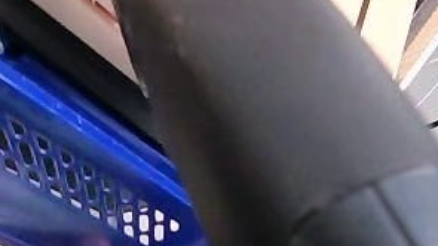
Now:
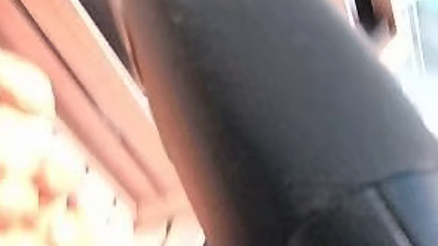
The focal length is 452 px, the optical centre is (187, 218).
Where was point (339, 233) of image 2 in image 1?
on the gripper
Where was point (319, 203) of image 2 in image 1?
on the gripper
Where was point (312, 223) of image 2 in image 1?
on the gripper
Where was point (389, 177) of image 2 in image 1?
on the gripper
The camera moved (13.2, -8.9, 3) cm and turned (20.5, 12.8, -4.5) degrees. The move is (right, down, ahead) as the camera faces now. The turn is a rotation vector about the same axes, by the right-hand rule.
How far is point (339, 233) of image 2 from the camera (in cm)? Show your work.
Same point in image 1: it moves with the camera, so can't triangulate
Depth ≈ 5.2 cm
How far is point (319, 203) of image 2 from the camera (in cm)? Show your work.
Same point in image 1: it moves with the camera, so can't triangulate
Depth ≈ 5.4 cm
